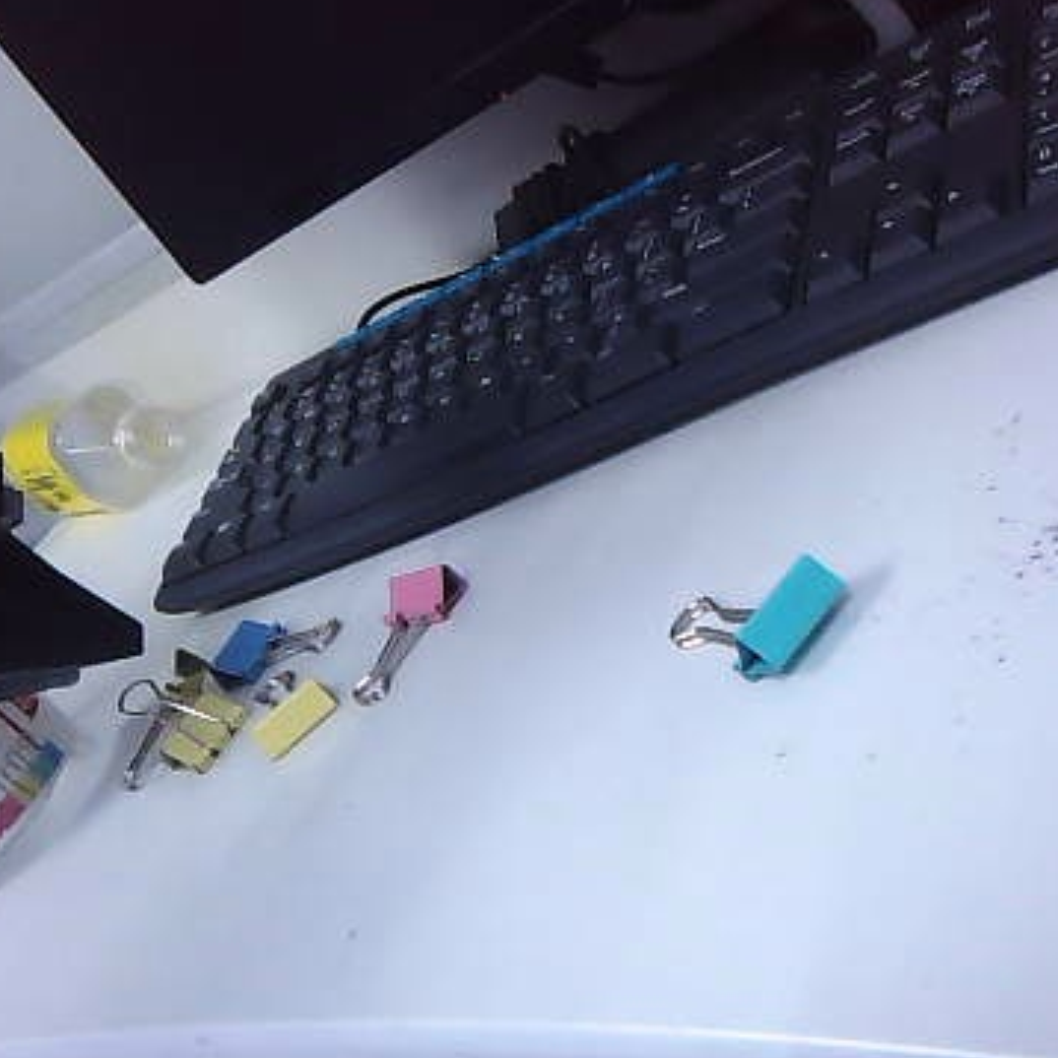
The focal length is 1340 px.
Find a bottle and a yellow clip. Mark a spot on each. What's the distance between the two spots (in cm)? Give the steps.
Bottle: pixel (90, 453), depth ≈ 71.3 cm
Yellow clip: pixel (282, 731), depth ≈ 40.6 cm
Offset across the image ≈ 21.5 cm
Depth offset = 71.3 - 40.6 = 30.7 cm
Total distance = sqrt(offset across the image^2 + depth offset^2) = sqrt(21.5^2 + 30.7^2) = 37.5 cm
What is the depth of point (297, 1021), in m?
0.300
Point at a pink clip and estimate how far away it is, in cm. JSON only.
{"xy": [427, 592], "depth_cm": 40.8}
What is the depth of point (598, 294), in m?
0.454
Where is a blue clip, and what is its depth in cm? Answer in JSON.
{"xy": [772, 630], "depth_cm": 28.3}
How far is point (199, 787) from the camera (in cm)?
42.1
